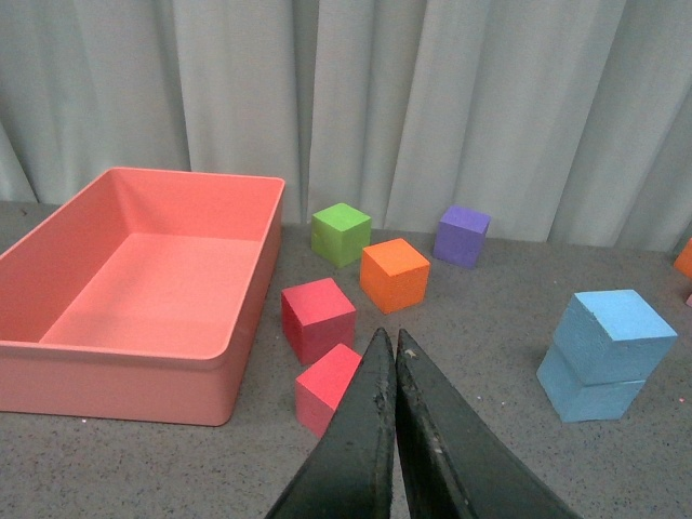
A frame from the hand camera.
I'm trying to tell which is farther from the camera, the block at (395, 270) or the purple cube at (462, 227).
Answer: The purple cube.
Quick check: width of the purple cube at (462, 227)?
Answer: 6.6 cm.
